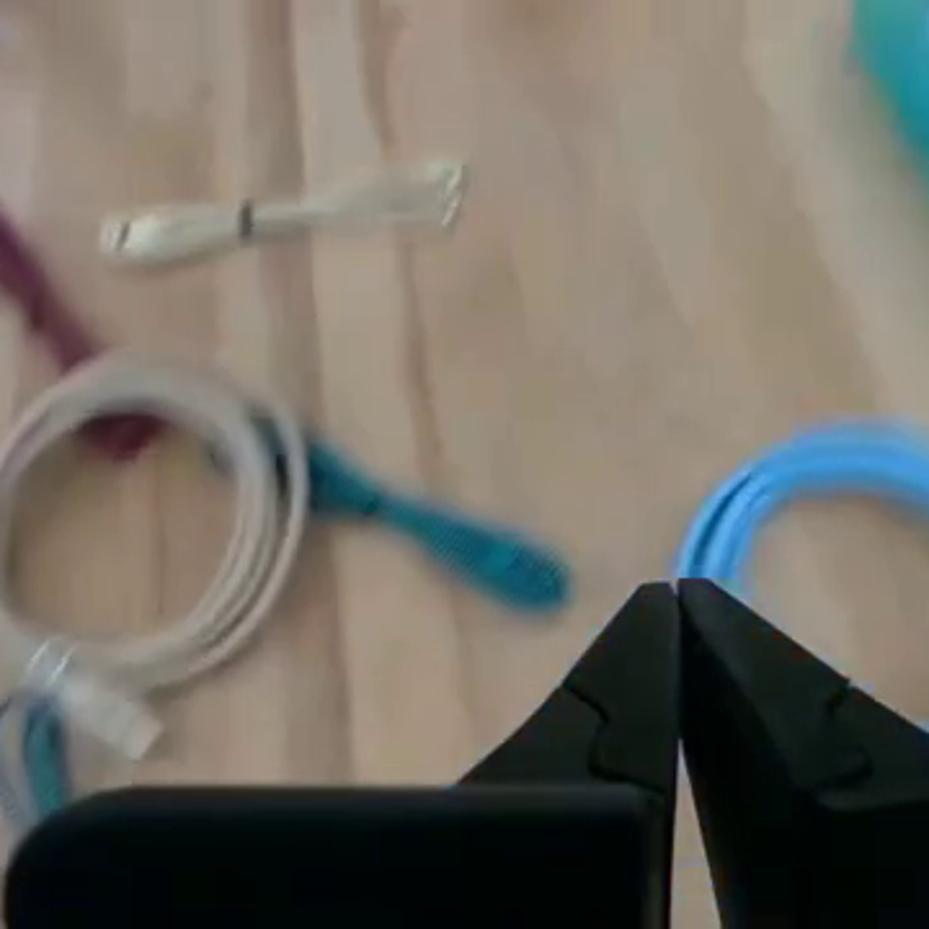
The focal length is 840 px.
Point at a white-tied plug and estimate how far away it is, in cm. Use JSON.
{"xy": [406, 197], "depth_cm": 40.8}
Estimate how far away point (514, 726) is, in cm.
30.7
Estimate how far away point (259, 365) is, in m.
0.375
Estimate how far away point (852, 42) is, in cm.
42.9
